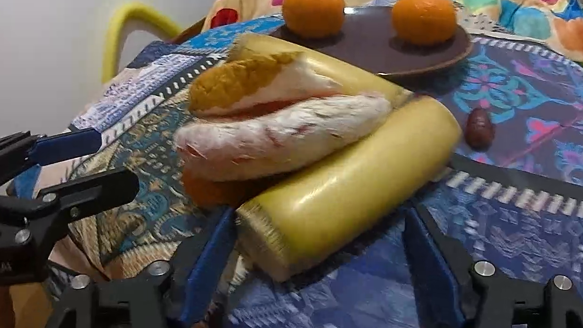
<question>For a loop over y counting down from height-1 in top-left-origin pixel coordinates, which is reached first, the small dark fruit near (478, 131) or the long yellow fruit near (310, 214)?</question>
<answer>the long yellow fruit</answer>
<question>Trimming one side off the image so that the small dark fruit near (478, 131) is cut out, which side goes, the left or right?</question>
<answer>right</answer>
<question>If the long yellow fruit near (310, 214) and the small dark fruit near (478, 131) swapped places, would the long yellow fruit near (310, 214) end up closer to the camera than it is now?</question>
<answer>no</answer>
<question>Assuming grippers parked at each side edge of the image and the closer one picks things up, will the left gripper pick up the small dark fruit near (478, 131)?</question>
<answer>no</answer>
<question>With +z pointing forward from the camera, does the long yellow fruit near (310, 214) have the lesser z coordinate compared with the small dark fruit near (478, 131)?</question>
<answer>yes</answer>
